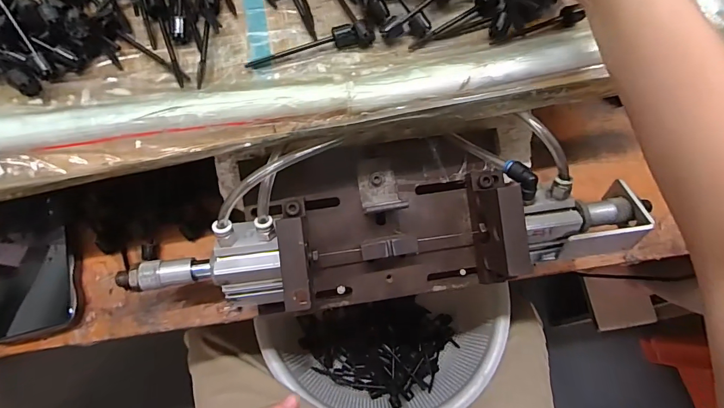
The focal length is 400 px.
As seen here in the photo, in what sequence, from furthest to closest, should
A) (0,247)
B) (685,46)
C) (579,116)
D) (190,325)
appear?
1. (0,247)
2. (579,116)
3. (190,325)
4. (685,46)

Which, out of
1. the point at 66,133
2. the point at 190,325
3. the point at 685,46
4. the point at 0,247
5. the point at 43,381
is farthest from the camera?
the point at 43,381

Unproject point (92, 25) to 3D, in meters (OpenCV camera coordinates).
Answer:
(-0.199, -0.132, 0.292)

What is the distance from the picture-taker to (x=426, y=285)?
0.379m

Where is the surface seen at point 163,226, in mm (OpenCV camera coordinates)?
(-198, 23, 397)

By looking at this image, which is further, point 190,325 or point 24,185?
point 190,325

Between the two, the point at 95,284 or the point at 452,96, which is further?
the point at 95,284

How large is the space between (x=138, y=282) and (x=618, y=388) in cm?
111.7

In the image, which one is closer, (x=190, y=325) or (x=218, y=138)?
(x=218, y=138)

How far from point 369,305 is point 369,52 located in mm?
431

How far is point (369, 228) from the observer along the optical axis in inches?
14.69

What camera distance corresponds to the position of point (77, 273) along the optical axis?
384mm

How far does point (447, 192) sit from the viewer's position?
1.241 feet

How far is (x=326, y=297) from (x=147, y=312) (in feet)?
0.576

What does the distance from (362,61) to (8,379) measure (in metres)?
1.213

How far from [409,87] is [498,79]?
7.1 centimetres

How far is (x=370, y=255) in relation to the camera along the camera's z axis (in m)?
0.343

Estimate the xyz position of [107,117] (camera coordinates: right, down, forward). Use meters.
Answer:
(-0.175, -0.059, 0.273)

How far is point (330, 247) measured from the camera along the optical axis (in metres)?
0.360

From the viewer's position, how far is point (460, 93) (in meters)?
0.296

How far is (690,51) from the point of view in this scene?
229mm

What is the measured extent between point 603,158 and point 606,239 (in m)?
0.119

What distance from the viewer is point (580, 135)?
1.490 ft
